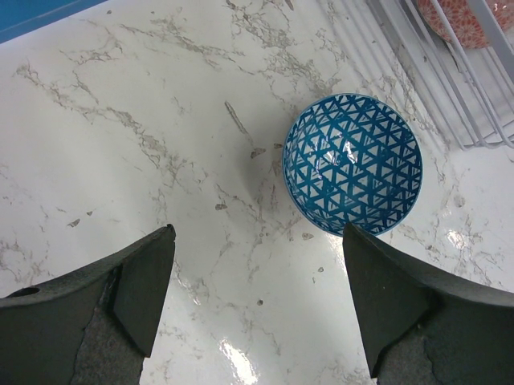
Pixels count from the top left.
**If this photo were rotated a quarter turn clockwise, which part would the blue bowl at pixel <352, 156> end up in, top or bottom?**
bottom

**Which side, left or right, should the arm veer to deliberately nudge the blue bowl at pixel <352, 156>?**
right

